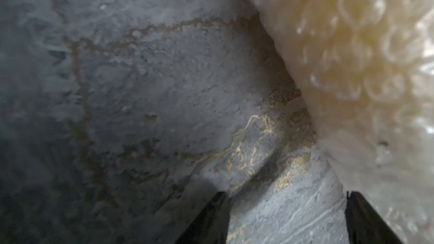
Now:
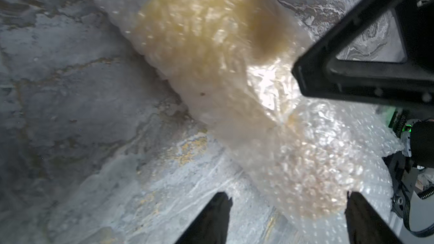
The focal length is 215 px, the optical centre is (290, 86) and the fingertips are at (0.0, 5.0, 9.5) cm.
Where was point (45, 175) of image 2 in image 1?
[110, 197]
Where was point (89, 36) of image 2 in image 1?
out of view
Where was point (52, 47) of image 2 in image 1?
out of view
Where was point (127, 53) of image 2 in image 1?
[231, 17]
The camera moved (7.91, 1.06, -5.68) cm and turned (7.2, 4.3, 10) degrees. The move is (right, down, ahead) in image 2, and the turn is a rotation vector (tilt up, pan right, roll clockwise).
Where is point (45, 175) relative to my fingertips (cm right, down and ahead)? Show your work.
Match in image 1: (110, 197)
Lens distortion: small
With the camera's turn undone = (110, 197) rotated by (-7.2, -4.3, -10) degrees = (91, 281)
Parallax in y = 281 − 175 = 106 px
Pixels from centre = 281 − 86 = 195 px
Depth = (focal length × move down − pixels from centre × move ahead) ÷ parallax = (215 × 1.06 − 195 × (-5.68)) ÷ 106 = (227.9 − (-1107.6)) ÷ 106 = 1335.5 ÷ 106 = 12.6 cm
Right of the camera ≈ -14.4 cm
Down from the camera ≈ 4.9 cm
Offset = (right, down, depth) − fingertips = (-14.4, 4.9, 12.6) − (0.0, 5.0, 9.5) = (-14.4, -0.1, 3.1) cm
Would the fingertips close on that exact spot? no
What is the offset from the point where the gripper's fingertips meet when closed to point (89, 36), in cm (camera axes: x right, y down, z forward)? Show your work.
Match in image 1: out of view, so can't triangulate
Depth by eye ≈ 14.3 cm
Right of the camera ≈ -13.4 cm
Down from the camera ≈ -3.1 cm
Offset = (right, down, depth) − fingertips = (-13.4, -3.1, 14.3) − (0.0, 5.0, 9.5) = (-13.4, -8.1, 4.8) cm
Would the fingertips close on that exact spot? no
